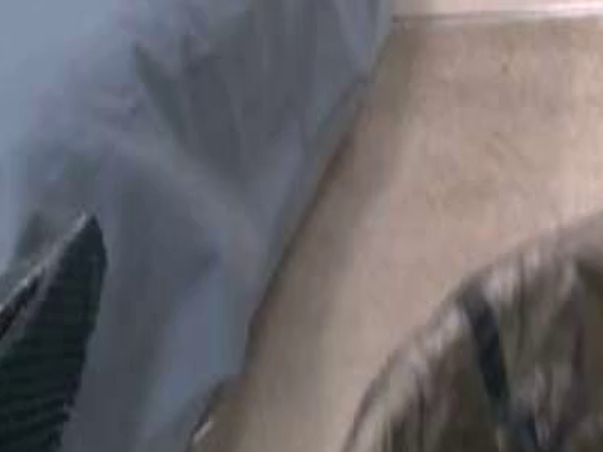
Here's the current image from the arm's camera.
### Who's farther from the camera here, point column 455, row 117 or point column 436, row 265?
point column 455, row 117

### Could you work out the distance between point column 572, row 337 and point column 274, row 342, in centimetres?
46.6

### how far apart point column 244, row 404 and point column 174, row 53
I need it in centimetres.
27.4

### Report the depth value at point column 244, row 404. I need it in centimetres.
68.8

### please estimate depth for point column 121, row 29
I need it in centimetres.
49.9

